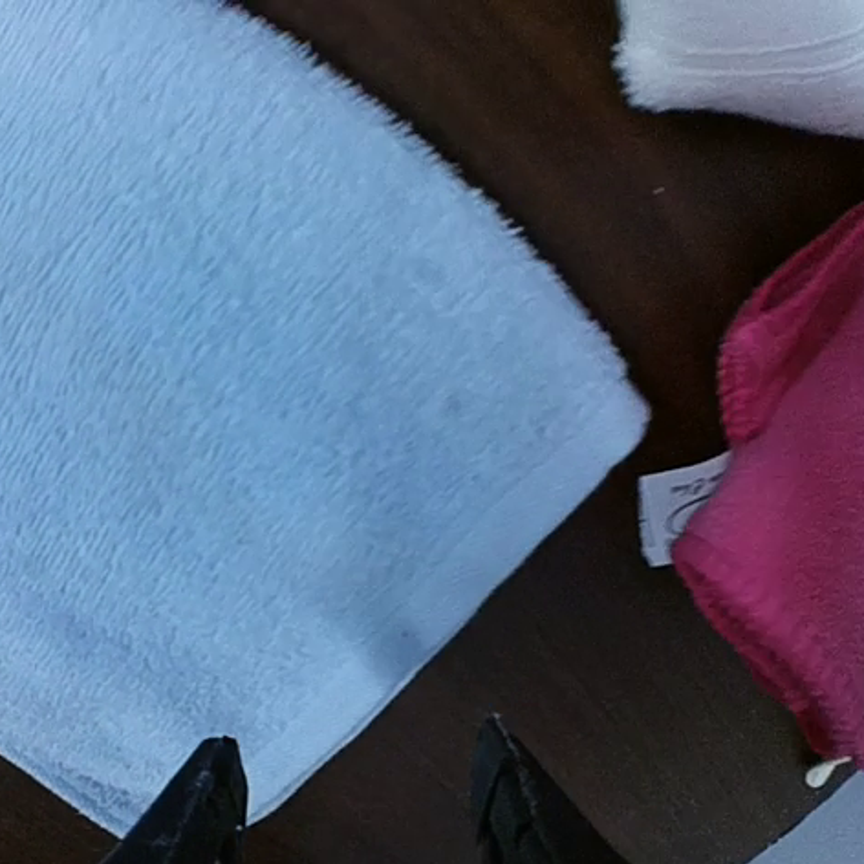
which way does the pale blue towel at (x=172, y=403) need to move to get to the pink towel at (x=804, y=557)? left or right?
Answer: Right.
Hey, is the white towel at (x=820, y=64) at most 14 inches away from the gripper's fingertips if you measure in a straight line?
Answer: Yep.
Quick one: is the pink towel at (x=804, y=557) closer to the lens than the pale blue towel at (x=172, y=403), or farther?
Answer: Closer.
